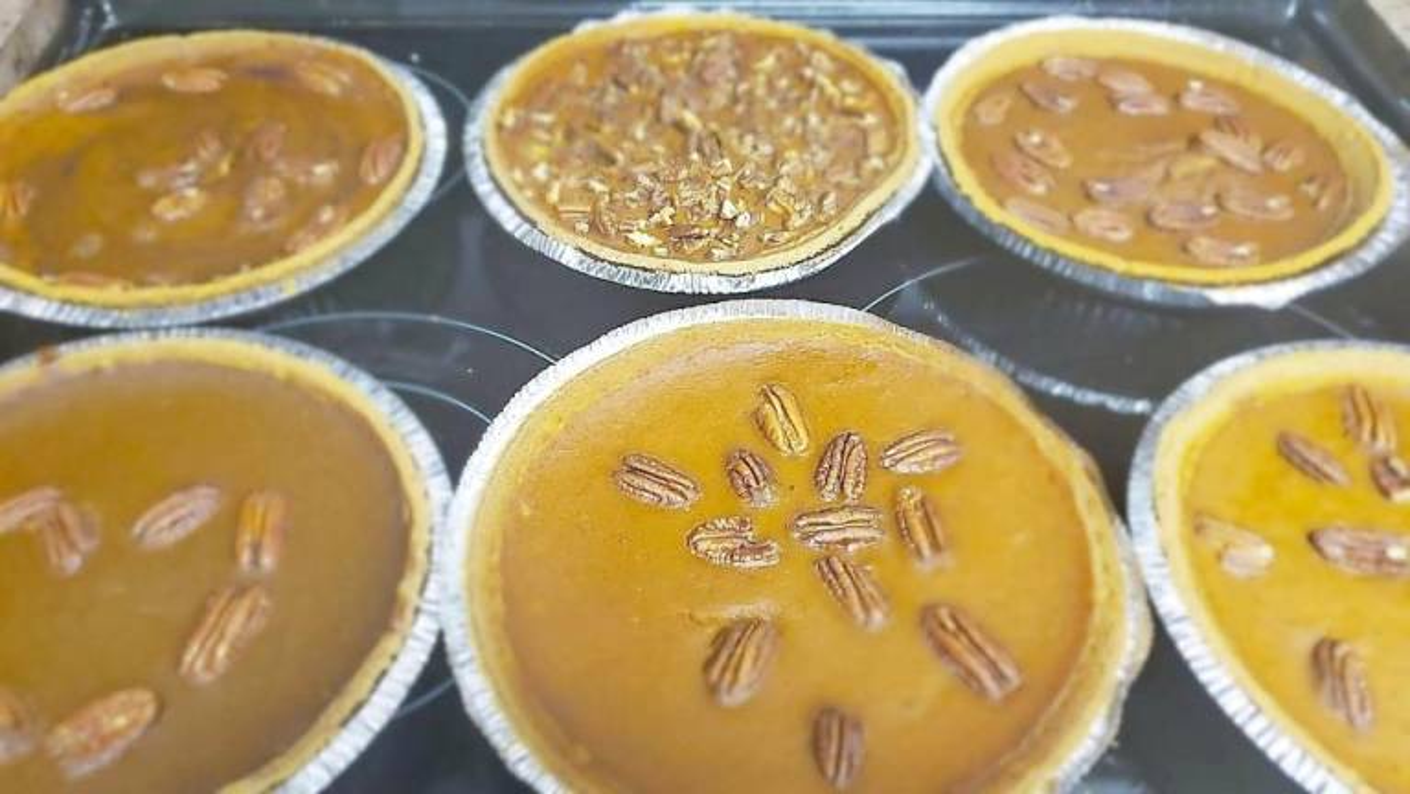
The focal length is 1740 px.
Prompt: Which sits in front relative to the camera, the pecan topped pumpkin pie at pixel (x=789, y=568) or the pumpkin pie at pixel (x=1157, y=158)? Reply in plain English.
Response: That's the pecan topped pumpkin pie.

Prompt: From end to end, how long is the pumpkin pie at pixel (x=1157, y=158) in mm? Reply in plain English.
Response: 229 millimetres.

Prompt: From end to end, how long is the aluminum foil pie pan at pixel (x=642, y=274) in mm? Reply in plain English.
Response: I make the aluminum foil pie pan at pixel (x=642, y=274) about 194 millimetres.

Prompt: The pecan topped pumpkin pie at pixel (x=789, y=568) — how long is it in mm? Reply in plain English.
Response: I'd say 264 millimetres.

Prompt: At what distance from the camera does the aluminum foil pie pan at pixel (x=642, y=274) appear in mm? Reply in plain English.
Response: Maybe 745 millimetres.

